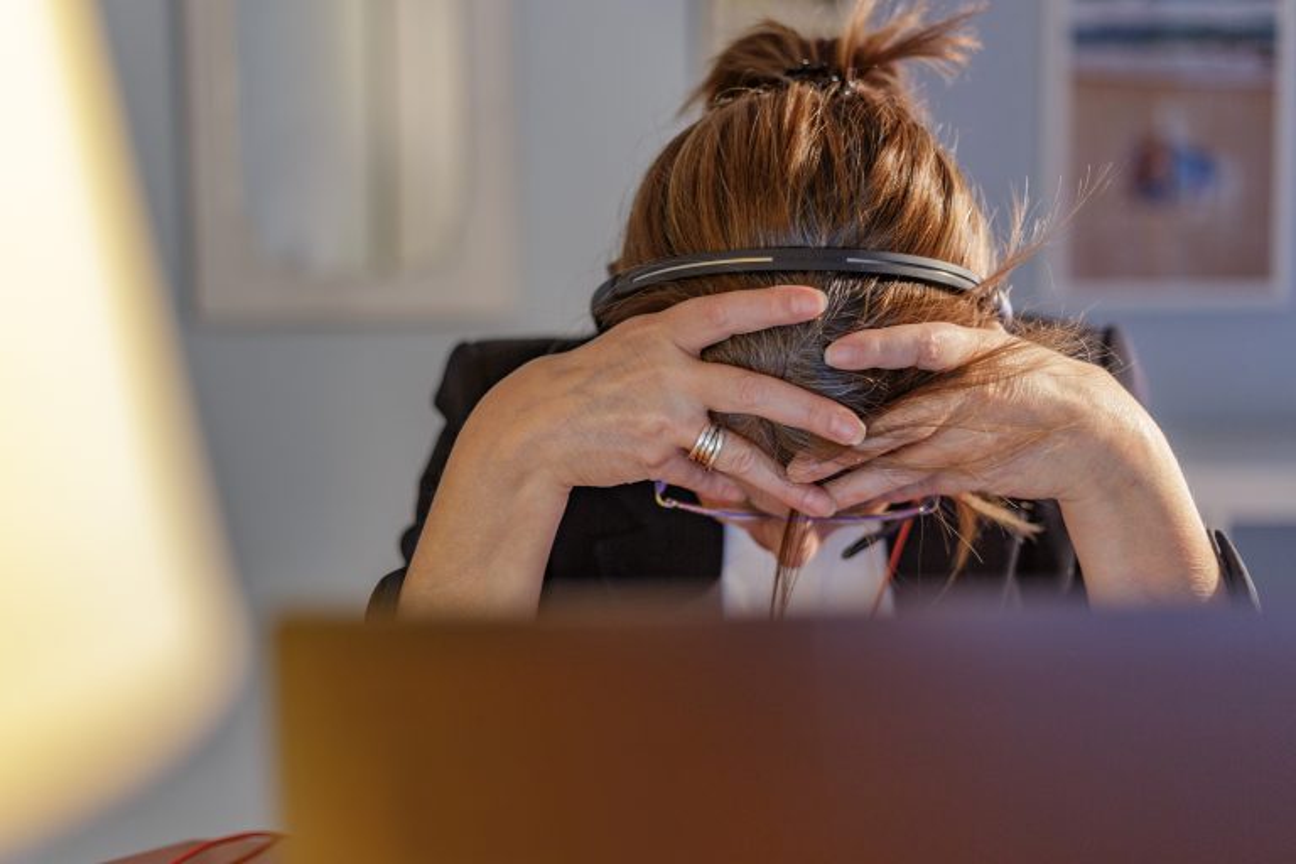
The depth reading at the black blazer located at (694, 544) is 947 mm.
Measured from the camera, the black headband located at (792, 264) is 748 mm away.
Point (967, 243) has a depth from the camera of 797 mm.
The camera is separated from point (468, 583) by 819 mm.
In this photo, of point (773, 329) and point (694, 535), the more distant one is point (694, 535).
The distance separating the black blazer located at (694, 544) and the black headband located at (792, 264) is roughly 232 mm.
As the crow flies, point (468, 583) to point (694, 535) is 159 mm.
